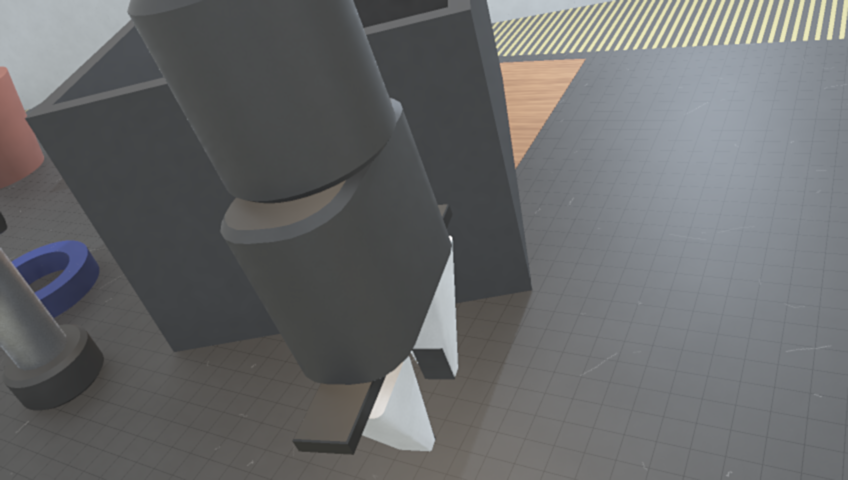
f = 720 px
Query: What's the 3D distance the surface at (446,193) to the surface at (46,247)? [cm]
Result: I get 49.4 cm.
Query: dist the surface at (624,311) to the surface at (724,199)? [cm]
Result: approx 14.8 cm
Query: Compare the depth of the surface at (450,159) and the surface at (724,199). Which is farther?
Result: I think the surface at (724,199).
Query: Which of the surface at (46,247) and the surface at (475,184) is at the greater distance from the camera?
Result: The surface at (46,247) is the farther one.
